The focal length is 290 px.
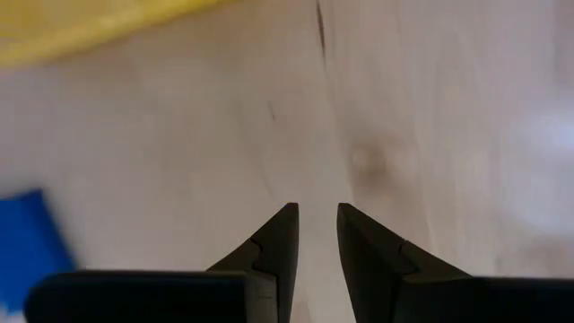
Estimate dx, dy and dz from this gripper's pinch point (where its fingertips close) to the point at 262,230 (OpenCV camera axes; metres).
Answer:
(-0.018, -0.001, -0.030)

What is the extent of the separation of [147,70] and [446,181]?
190mm

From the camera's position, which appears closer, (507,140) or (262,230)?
(262,230)

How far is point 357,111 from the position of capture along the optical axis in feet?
0.556

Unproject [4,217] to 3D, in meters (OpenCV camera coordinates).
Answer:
(-0.141, 0.026, 0.142)

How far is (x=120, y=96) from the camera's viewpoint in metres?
0.150

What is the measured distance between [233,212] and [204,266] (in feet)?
0.134

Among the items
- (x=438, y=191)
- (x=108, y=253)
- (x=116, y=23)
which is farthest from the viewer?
(x=438, y=191)

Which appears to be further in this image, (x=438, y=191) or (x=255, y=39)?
(x=438, y=191)

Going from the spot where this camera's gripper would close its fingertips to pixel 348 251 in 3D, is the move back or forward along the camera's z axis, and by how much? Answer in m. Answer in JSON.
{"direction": "back", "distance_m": 0.021}

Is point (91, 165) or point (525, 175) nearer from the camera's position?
point (91, 165)

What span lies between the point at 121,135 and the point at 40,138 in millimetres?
40

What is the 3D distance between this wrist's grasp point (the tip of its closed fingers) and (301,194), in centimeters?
6.8

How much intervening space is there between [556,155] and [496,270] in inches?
3.59

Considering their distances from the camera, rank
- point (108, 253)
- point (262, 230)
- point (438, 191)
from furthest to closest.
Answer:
point (438, 191) → point (108, 253) → point (262, 230)

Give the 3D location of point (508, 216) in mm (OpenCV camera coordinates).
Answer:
(155, 37, 203)

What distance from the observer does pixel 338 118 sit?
0.555 ft

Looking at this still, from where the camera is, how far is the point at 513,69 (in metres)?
0.176

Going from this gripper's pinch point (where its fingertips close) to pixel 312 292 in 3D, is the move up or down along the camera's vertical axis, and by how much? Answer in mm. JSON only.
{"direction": "down", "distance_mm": 68}

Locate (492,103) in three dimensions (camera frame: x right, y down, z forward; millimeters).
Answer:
(127, -38, 180)

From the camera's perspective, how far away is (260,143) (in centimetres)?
16.6

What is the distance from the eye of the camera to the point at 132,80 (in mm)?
149

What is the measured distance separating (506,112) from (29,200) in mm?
279

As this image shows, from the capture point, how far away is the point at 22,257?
0.147 m

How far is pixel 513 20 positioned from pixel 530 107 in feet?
0.182

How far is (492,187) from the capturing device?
195 mm

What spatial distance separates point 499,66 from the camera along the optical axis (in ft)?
0.573
